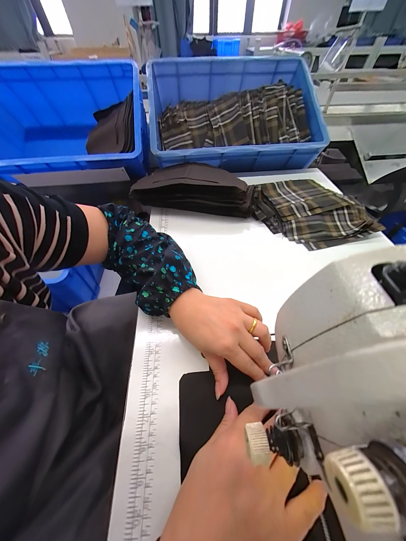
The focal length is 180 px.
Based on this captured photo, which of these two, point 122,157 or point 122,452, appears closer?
point 122,452

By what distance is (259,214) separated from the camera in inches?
17.51

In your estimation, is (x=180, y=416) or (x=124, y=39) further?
(x=124, y=39)

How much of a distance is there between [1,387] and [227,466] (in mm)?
222

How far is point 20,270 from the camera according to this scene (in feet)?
0.695

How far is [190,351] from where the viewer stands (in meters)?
0.271

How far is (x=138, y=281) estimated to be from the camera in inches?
11.29

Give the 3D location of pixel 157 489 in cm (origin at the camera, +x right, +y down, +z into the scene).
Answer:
(-4.7, 22.8, 18.9)

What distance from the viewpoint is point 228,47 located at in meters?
1.851

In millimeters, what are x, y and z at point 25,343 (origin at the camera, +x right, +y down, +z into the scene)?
(-208, 85, 213)

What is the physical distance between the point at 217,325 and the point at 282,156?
595 mm

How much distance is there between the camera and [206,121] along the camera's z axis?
58.4 centimetres

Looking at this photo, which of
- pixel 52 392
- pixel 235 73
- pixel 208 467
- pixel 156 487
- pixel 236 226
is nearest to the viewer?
pixel 208 467

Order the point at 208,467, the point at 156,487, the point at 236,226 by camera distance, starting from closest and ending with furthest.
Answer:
the point at 208,467 < the point at 156,487 < the point at 236,226

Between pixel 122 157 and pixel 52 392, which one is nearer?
pixel 52 392

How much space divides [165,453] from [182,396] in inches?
2.19

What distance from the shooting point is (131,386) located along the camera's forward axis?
0.245 meters

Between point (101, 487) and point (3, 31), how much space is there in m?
0.853

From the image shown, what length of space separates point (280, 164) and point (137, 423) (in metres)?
0.732

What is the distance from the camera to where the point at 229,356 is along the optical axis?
8.53 inches

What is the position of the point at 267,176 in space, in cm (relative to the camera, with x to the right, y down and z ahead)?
(20.8, -30.2, 58.4)

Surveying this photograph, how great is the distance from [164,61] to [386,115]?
3.332ft

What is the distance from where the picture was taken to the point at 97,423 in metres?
0.339
